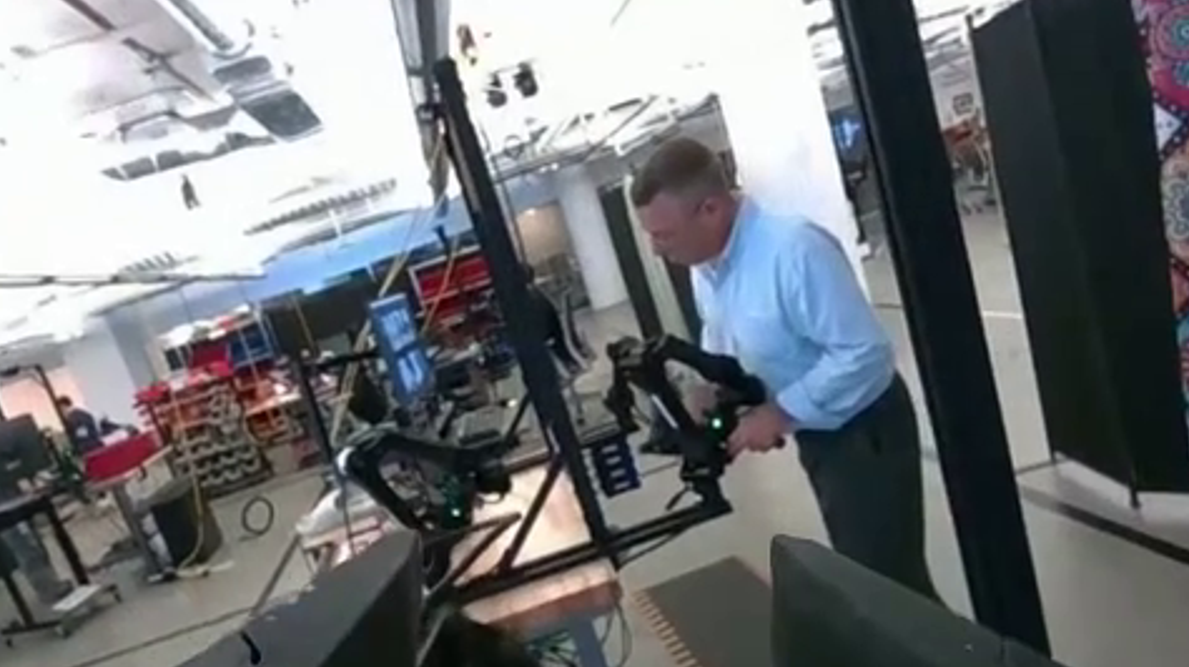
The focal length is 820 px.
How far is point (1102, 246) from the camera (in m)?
2.531
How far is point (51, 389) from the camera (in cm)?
572.2
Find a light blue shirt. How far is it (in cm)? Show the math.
Location: (783, 304)
Opposite edges: (723, 253), (883, 390)
Size in pixels = √((883 − 723)² + (390 − 253)²) = 211 px
Actual size ≈ 44.1 cm
Depth = focal length × actual size / size in pixels = 820 × 44.1 / 211 = 171.4 cm
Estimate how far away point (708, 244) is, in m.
1.772
